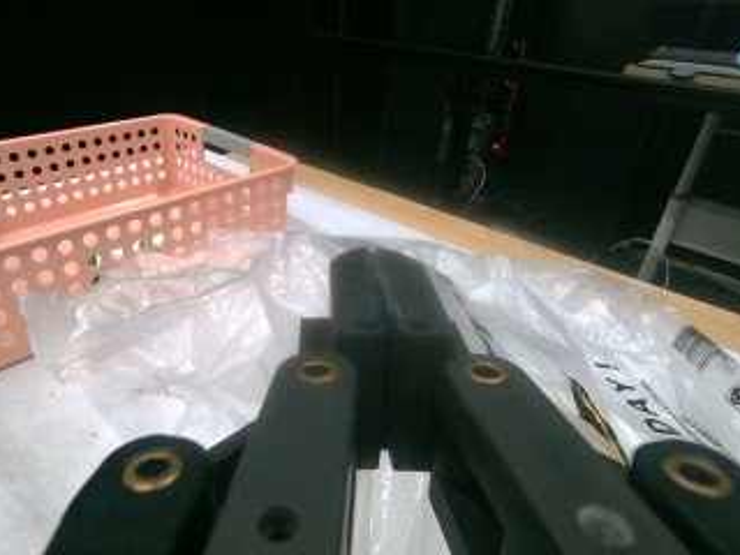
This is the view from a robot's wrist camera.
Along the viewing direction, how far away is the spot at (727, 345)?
roughly 380 mm
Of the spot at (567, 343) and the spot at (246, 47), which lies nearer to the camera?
the spot at (567, 343)
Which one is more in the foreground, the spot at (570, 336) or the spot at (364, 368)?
the spot at (364, 368)
